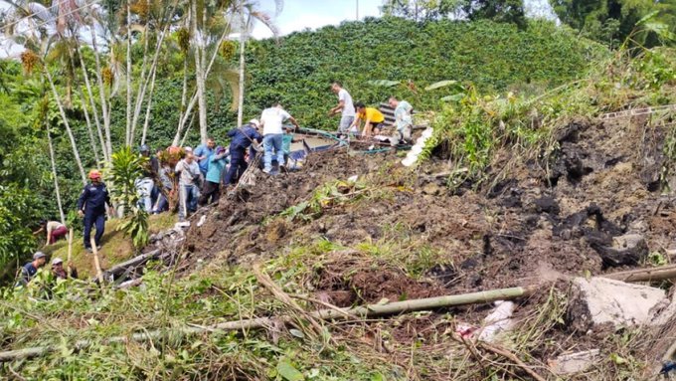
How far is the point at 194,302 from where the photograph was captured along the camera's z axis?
7070 millimetres

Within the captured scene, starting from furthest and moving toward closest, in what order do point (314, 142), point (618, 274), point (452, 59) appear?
point (452, 59), point (314, 142), point (618, 274)

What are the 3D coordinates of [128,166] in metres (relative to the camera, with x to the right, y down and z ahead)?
(-3.34, -0.38, 13.68)

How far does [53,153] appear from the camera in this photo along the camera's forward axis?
26.3 m

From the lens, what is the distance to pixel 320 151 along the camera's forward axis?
577 inches

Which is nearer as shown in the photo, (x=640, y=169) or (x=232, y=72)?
(x=640, y=169)

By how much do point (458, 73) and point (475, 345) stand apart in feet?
95.5

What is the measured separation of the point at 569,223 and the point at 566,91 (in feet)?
13.3

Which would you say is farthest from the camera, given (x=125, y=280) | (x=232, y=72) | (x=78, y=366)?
(x=232, y=72)

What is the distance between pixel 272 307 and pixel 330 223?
12.6ft

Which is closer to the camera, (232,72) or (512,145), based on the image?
(512,145)

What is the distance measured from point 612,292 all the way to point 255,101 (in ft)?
84.2

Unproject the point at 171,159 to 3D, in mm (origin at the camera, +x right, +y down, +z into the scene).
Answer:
(-2900, -537, 14922)

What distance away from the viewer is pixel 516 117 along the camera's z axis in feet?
39.6

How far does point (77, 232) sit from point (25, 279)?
1159cm

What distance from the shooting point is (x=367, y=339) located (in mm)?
6629

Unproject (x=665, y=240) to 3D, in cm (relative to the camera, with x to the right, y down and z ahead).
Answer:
(323, 49, 846)

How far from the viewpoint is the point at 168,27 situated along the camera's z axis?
71.6 feet

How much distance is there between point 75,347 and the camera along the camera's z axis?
657 cm

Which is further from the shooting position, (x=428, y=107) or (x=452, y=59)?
(x=452, y=59)

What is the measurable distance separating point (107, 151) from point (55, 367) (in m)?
17.2

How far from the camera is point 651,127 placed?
417 inches

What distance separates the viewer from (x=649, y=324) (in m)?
6.53
